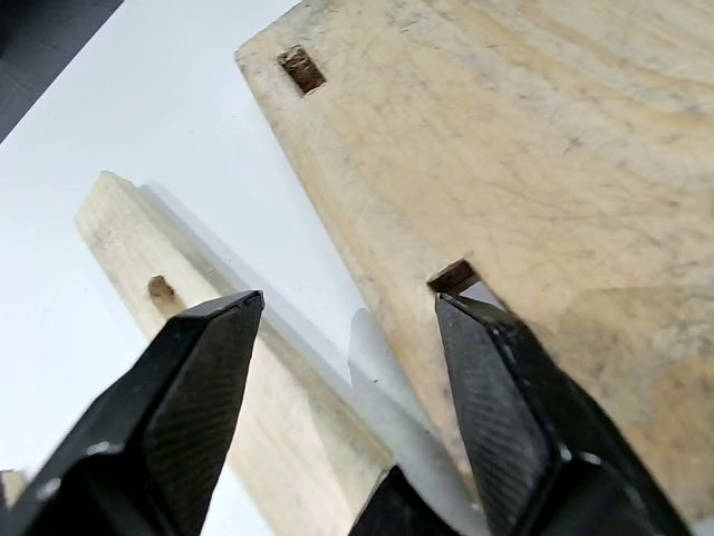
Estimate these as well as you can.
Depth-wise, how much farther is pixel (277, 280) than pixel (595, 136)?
46 mm
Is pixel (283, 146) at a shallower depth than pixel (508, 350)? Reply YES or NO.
NO
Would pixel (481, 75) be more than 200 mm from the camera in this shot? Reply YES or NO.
NO
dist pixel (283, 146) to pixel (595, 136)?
108 mm
